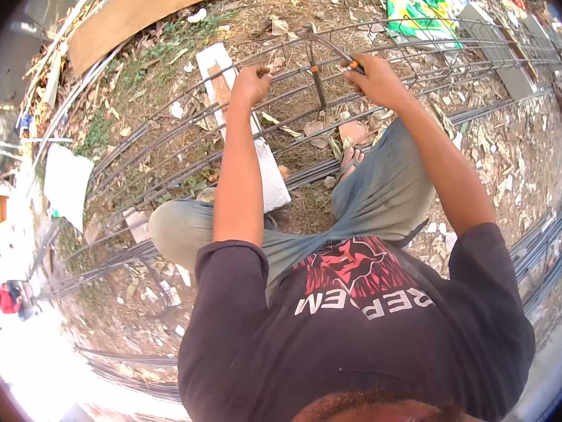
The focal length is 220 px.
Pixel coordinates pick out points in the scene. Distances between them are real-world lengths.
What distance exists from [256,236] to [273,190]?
0.755 ft

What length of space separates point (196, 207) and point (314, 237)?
0.263m

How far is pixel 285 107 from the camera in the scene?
730 mm

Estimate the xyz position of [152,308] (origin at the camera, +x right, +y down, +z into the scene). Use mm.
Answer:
(-668, 502, 894)

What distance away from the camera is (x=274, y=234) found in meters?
0.470

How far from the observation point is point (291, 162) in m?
0.753

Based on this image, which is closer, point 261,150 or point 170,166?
point 261,150

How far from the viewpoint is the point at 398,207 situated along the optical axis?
378 millimetres

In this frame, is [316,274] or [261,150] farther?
[261,150]

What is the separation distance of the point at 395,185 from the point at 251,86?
0.335m

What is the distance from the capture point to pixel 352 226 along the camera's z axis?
1.438 ft

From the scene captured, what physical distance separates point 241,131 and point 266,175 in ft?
0.669

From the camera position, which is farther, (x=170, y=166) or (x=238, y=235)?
(x=170, y=166)

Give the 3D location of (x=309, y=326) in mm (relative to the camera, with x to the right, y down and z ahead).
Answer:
(29, 121, 203)

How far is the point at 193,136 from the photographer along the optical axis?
2.535 ft

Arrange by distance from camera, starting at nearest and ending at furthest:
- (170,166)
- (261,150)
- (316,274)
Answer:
1. (316,274)
2. (261,150)
3. (170,166)

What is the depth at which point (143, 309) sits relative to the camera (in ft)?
2.934

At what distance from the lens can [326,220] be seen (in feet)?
2.522

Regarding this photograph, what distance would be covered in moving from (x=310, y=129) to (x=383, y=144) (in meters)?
0.403

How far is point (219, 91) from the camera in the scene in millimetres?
497

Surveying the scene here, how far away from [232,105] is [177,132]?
0.234m

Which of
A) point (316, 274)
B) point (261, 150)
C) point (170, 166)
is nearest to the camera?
point (316, 274)

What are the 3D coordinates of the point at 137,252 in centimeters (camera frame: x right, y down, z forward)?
(-68.8, 19.8, 85.5)
